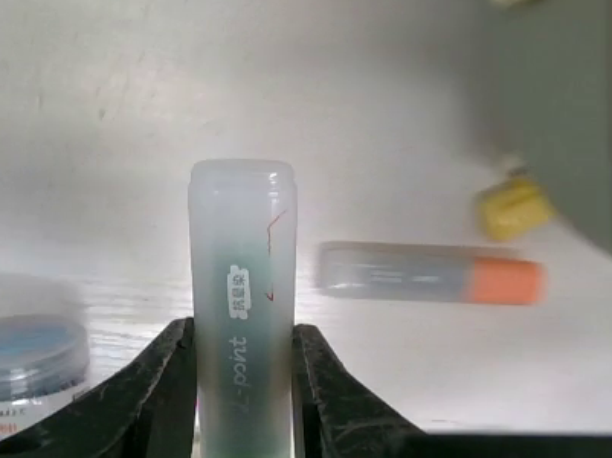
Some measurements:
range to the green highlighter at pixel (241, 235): 0.125 meters
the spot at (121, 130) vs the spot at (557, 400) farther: the spot at (557, 400)
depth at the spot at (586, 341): 0.355 meters
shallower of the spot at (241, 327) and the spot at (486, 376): the spot at (241, 327)
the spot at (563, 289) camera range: 0.343 meters
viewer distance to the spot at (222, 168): 0.125 meters
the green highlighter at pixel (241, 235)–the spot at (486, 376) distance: 0.251 meters
